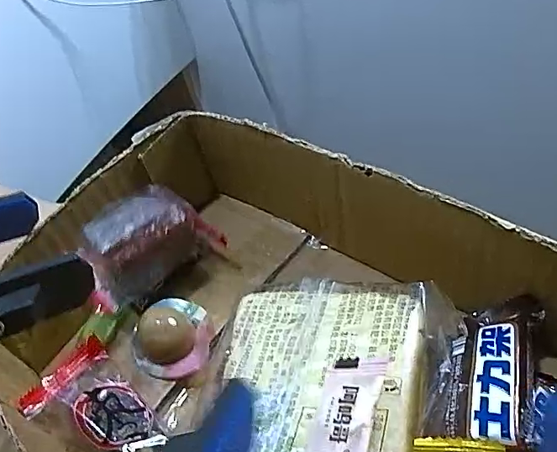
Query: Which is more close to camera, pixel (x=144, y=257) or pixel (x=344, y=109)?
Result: Pixel (x=144, y=257) is nearer the lens.
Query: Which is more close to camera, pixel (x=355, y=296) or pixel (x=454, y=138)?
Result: Pixel (x=355, y=296) is nearer the lens.
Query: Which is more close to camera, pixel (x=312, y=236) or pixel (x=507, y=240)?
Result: Pixel (x=507, y=240) is nearer the lens.
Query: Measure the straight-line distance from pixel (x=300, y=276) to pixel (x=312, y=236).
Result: Looks like 2.5 centimetres.
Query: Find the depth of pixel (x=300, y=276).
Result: Somewhere near 25.9 centimetres.
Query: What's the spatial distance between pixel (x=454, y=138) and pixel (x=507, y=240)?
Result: Best guess: 49.2 centimetres.
